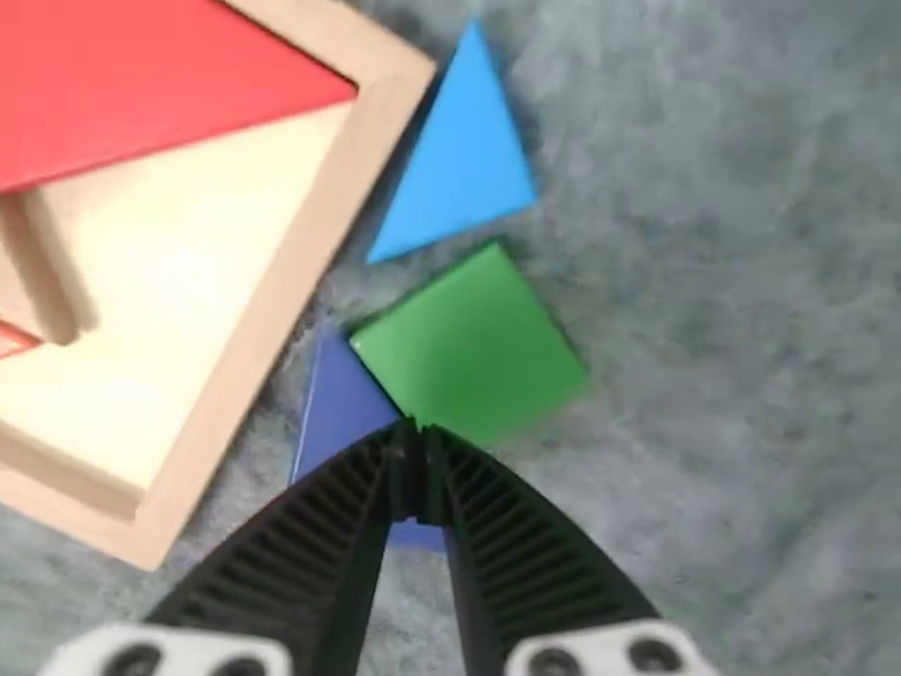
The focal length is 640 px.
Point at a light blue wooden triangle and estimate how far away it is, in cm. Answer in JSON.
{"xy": [458, 162], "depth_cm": 11.1}
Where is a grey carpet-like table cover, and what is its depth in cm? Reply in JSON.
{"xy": [732, 280], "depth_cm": 12.4}
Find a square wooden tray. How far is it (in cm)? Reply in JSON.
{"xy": [282, 324], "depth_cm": 12.4}
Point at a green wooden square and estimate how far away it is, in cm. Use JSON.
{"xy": [469, 348], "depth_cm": 12.4}
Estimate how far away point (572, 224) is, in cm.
12.2
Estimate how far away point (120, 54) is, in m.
0.11
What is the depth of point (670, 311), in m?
0.13
